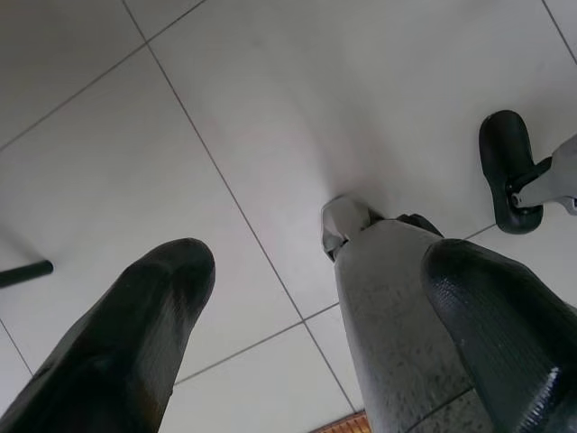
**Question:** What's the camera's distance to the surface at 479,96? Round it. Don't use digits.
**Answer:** Twenty-two inches

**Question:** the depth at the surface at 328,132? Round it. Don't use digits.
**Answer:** Twenty-three inches

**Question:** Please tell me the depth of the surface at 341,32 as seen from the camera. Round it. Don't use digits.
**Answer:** Twenty-two inches

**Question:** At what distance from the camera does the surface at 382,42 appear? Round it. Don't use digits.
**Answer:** Twenty-two inches

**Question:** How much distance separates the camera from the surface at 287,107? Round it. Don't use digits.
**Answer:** Twenty-three inches

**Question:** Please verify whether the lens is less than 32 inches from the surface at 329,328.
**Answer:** Yep

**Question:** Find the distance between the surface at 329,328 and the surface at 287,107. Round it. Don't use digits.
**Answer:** Fifteen inches

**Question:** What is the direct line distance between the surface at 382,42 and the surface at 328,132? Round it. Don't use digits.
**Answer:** Six inches

